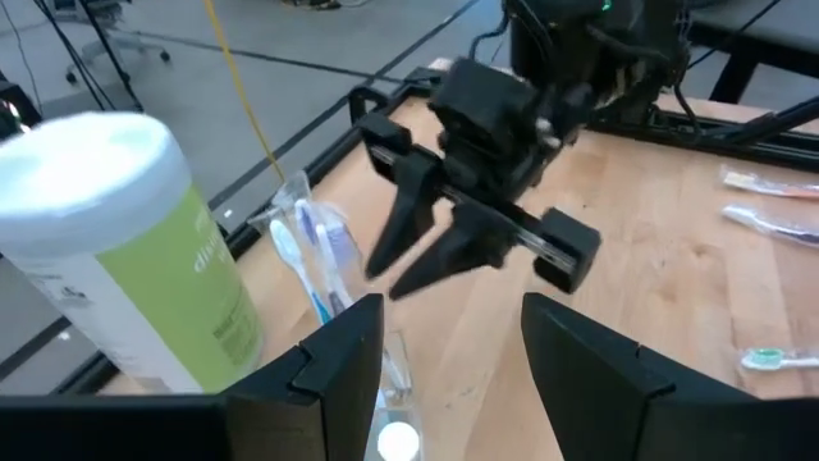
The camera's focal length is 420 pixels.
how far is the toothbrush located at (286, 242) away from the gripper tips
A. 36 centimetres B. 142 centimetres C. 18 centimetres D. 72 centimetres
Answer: C
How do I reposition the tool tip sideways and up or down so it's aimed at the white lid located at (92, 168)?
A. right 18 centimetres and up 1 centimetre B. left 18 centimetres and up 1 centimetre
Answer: B
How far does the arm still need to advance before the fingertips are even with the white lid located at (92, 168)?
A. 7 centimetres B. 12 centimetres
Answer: B
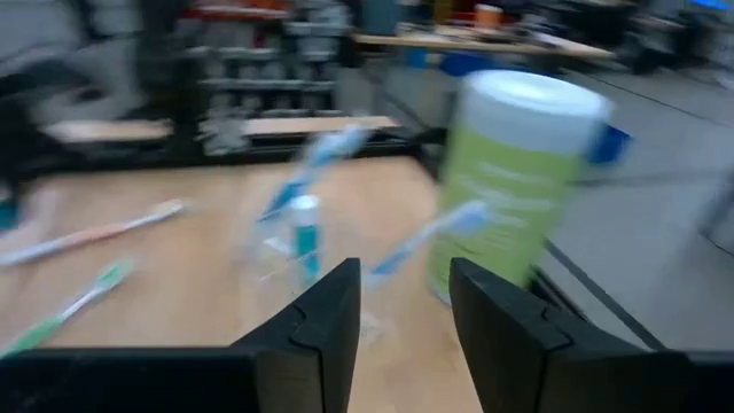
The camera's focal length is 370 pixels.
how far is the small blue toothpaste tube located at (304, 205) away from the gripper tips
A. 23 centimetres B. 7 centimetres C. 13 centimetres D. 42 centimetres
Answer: A
